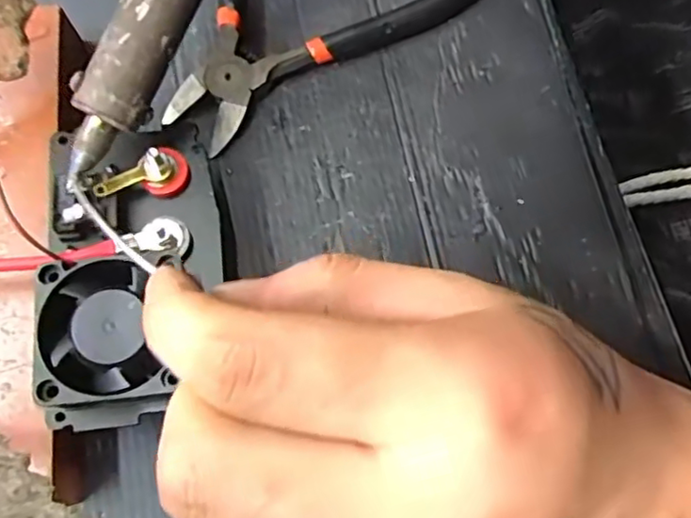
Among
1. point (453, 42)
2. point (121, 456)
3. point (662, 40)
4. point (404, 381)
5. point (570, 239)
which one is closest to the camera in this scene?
point (404, 381)

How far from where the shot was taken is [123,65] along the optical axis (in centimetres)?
17.9

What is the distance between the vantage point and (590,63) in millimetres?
388

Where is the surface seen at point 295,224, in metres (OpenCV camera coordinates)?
(-0.018, -0.012, 0.226)

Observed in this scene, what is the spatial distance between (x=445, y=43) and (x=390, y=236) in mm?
85

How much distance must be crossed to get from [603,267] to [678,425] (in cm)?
7.5

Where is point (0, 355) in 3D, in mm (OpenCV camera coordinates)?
(-105, 29, 189)

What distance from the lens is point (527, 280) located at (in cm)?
22.1

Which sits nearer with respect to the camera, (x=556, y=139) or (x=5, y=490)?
(x=5, y=490)

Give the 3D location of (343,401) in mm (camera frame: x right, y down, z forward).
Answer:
(0, 26, 114)

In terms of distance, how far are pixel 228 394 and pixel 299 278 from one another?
0.044m

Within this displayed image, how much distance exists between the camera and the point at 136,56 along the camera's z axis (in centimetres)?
18.0

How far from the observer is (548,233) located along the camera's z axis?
8.86 inches

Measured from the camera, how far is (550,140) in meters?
0.238

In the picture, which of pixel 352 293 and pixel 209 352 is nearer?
pixel 209 352

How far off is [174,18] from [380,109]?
0.087 meters

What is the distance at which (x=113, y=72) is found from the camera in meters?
0.179

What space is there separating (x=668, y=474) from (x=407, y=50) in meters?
0.175

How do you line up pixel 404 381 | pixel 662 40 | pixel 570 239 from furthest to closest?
1. pixel 662 40
2. pixel 570 239
3. pixel 404 381

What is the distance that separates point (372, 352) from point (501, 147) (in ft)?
0.470

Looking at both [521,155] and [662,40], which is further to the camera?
[662,40]

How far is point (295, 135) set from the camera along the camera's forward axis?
238 mm

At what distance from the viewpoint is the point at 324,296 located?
0.506 ft
